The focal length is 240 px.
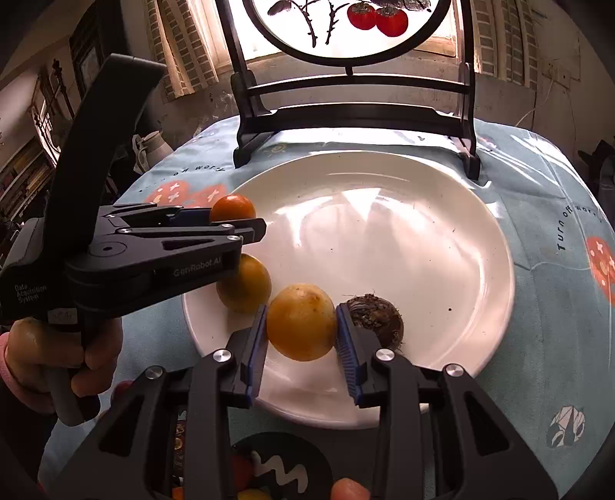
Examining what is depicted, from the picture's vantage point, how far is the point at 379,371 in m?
0.072

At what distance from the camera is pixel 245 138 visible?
34.4 cm

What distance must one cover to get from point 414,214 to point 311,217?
9.9 centimetres

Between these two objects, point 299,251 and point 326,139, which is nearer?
point 299,251

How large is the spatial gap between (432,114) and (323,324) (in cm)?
32.9

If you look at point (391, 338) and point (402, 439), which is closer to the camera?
point (402, 439)

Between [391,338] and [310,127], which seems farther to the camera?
[310,127]

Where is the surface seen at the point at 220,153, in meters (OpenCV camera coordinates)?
(-0.157, -0.181, 0.393)

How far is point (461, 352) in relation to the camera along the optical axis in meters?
0.105

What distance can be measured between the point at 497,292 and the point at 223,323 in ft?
0.620

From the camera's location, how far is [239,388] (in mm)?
65

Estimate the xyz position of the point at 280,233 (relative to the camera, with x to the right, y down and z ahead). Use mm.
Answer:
(-23, -16, 218)

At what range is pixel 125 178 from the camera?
4.165 feet

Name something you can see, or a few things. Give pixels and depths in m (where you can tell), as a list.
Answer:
- round painted screen [346,23]
- plate [404,250]: 0.180 m
- dark patterned container [280,469]
- orange fruit [232,207]: 0.168 m
- yellow-orange fruit [301,321]: 0.100 m

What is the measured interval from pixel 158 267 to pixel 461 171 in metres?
0.333

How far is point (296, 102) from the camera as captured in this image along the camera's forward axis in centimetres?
86.6

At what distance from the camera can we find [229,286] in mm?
146

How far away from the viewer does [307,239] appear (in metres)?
0.208
